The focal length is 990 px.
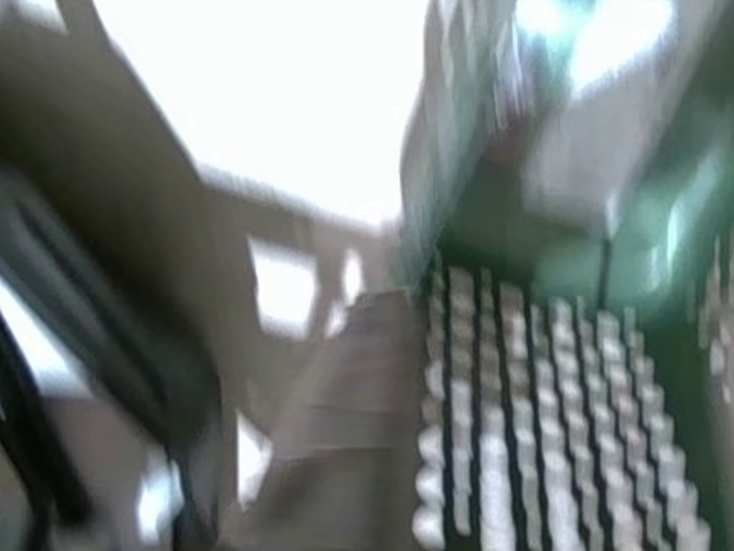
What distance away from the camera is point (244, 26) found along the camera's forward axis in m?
0.645

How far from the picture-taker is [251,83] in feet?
2.163

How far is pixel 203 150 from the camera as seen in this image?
0.679 metres

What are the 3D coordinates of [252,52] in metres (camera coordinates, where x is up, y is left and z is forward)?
(0.140, 0.071, 0.651)

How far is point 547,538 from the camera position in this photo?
495 millimetres

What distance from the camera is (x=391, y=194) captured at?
0.686 meters

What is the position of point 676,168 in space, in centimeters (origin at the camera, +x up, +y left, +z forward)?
(7.5, -21.4, 67.2)

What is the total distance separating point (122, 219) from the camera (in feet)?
2.297

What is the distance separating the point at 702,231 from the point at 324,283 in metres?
0.270

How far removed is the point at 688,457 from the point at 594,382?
80 millimetres

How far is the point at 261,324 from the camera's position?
729 mm

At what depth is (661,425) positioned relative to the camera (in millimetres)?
600

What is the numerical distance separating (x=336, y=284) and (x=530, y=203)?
5.86 inches

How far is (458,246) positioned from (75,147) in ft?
0.860

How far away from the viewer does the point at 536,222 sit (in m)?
0.696

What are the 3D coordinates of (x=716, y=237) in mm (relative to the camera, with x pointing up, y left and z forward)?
(27, -242, 667)

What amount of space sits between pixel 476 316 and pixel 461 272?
4.7cm

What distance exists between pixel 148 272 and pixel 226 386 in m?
0.103
